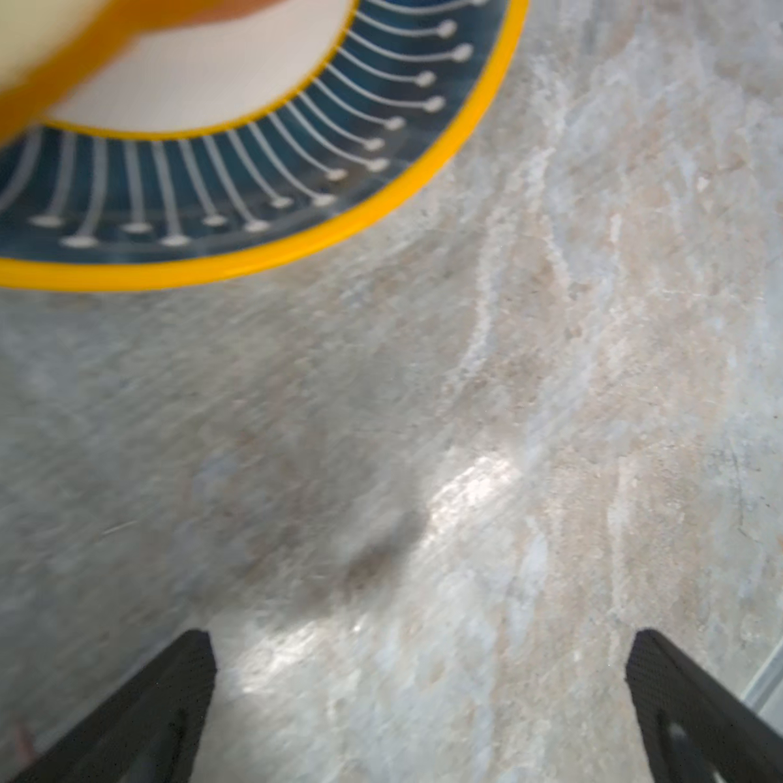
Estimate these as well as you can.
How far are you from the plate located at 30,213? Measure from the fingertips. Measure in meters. 0.112
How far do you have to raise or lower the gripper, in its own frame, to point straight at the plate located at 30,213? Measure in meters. 0.080 up
